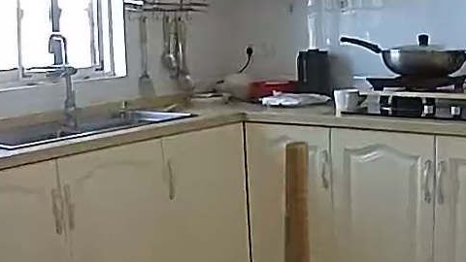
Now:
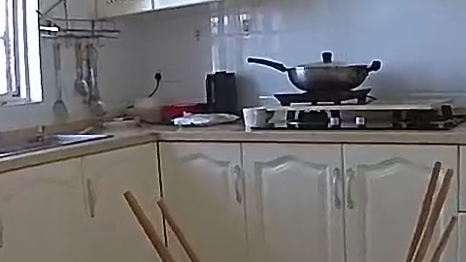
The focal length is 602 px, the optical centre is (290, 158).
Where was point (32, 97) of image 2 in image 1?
[116, 71]
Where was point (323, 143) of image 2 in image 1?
[416, 132]
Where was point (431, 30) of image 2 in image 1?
out of view
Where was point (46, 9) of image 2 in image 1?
out of view
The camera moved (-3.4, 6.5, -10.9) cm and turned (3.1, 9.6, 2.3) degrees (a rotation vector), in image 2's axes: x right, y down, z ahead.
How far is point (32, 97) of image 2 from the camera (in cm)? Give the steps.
In image 1: (116, 71)
Lens distortion: too large to triangulate
Estimated depth ~ 248.2 cm
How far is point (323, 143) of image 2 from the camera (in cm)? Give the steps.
In image 1: (416, 132)
Lens distortion: small
Without the rotation = (416, 132) rotated by (-3.1, -9.6, -2.3) degrees = (313, 162)
Parallax in y = 162 - 143 = 19 px
Pixels from centre = 162 - 158 = 4 px
Depth = (focal length * move down - pixels from centre * move ahead) / parallax = (602 * 6.5 - 4 * (-10.9)) / 19 = (3913 - (-43.6)) / 19 = 3956.6 / 19 = 208.2 cm
